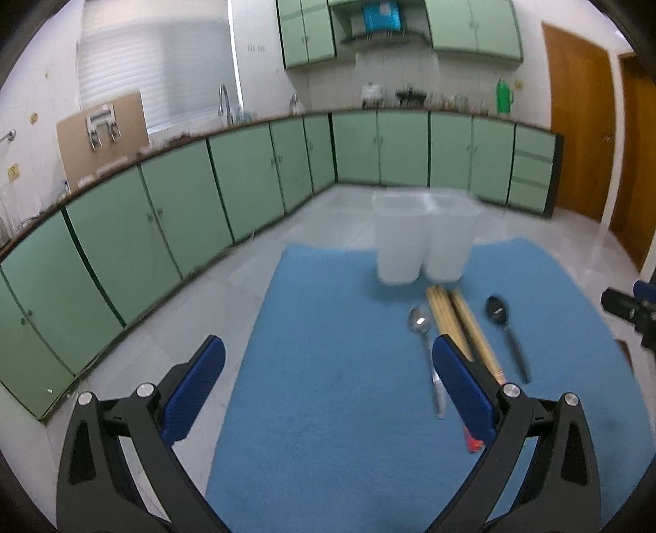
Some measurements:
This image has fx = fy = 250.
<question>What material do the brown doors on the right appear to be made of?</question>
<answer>Wood</answer>
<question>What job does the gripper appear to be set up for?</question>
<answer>It seems to be sorting utensils into the containers.</answer>
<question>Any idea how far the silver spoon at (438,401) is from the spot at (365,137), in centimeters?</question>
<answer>About 232.6 centimetres.</answer>
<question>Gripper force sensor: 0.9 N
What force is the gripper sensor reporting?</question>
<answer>0.9 N</answer>
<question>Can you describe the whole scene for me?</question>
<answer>A gripper with blue pads reaches over a blue mat holding spoons, some long thin utensils and a pair of translucent white containers. Behind it is a kitchen with green cabinets, a window with a blind and wooden doors.</answer>
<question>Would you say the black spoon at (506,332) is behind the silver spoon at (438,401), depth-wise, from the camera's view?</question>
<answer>Yes.</answer>
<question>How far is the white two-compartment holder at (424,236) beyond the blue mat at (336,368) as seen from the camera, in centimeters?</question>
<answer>About 4.6 centimetres.</answer>
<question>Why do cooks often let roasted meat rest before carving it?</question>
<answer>Resting helps the meat keep its juices when it is cut.</answer>
